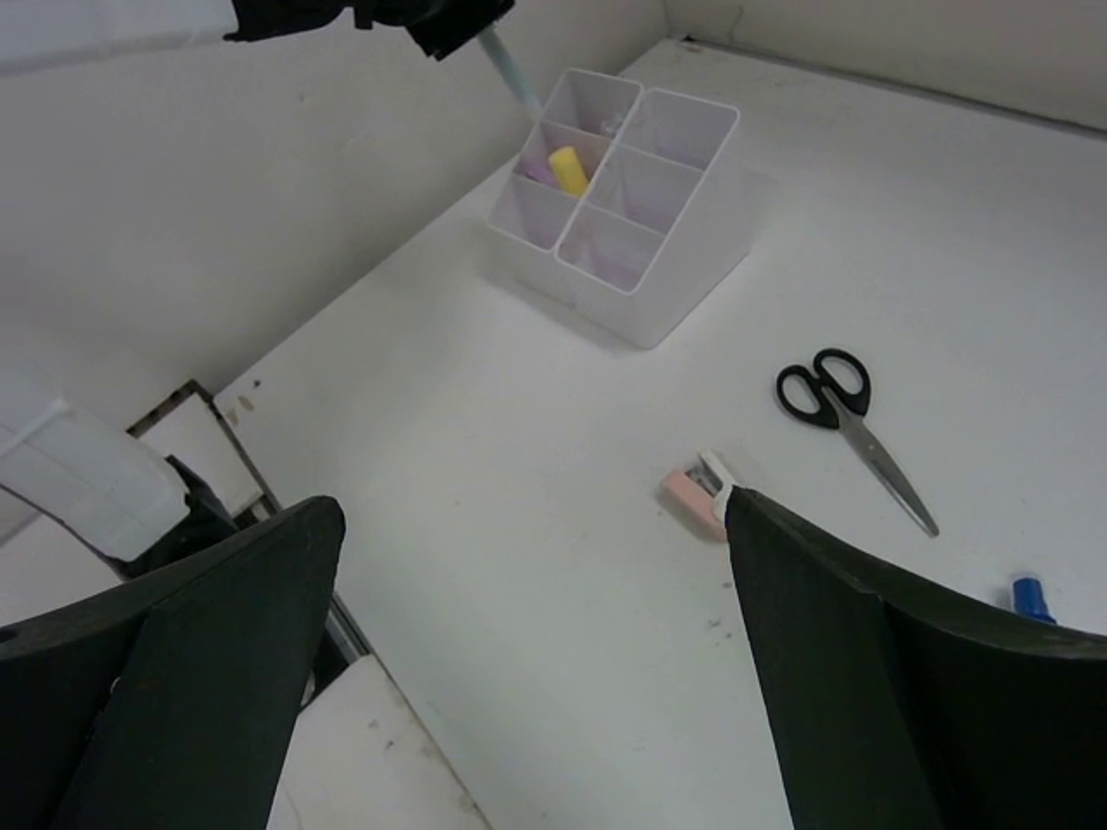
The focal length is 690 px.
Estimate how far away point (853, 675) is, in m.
0.086
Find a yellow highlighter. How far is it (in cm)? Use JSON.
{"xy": [566, 165], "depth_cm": 56.5}
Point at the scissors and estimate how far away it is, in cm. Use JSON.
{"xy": [843, 410], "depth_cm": 48.2}
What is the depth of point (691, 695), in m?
0.411
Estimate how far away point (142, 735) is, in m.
0.078
